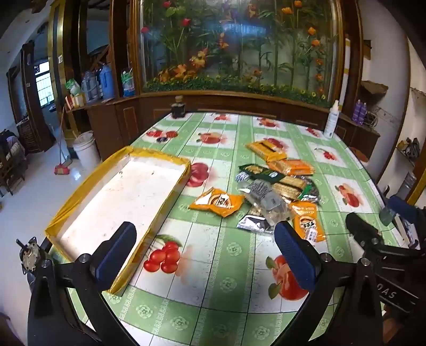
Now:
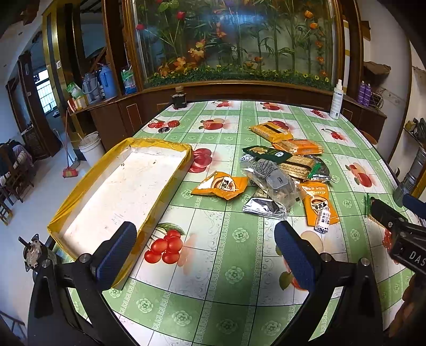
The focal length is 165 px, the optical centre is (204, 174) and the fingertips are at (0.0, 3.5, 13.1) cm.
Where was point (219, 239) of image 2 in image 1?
[214, 252]
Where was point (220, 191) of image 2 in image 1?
[216, 207]
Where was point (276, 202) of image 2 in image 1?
[268, 220]
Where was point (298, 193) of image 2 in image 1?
[289, 212]
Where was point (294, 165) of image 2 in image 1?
[286, 186]
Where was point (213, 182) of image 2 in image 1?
[210, 198]
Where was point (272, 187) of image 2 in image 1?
[266, 207]
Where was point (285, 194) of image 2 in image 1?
[276, 213]
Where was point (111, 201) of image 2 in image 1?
[109, 210]
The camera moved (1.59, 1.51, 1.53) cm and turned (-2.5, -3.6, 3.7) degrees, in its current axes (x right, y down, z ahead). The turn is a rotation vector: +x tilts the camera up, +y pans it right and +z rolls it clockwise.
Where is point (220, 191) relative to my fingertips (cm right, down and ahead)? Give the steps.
Match in image 1: (216, 207)
Lens distortion: small
With the camera's turn undone = (216, 207) rotated by (2.5, 3.6, -3.7) degrees = (228, 199)
Shift in x = 228 - 220 = 8 px, too small to triangulate
Depth by eye: about 23.9 cm
Right of the camera = (x - centre x) * depth / focal length = (220 - 204) * 23.9 / 165 = 2.3 cm
Down from the camera = (y - centre y) * depth / focal length = (191 - 174) * 23.9 / 165 = 2.5 cm
Offset = (right, down, depth) - fingertips = (2.3, 2.5, 23.9) - (0.0, 3.5, 13.1) = (2.3, -1.0, 10.8) cm
Is that point where the fingertips would close? no
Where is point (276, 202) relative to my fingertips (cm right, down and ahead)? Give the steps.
Match in image 1: (268, 220)
Lens distortion: small
With the camera's turn undone = (268, 220) rotated by (2.5, 3.6, -3.7) degrees = (282, 209)
Shift in y = 209 - 202 = 7 px, too small to triangulate
Depth by eye: about 21.2 cm
Right of the camera: about 9.9 cm
Down from the camera: about 3.8 cm
Offset = (right, down, depth) - fingertips = (9.9, 3.8, 21.2) - (0.0, 3.5, 13.1) = (9.9, 0.3, 8.1) cm
Is that point where the fingertips would close? no
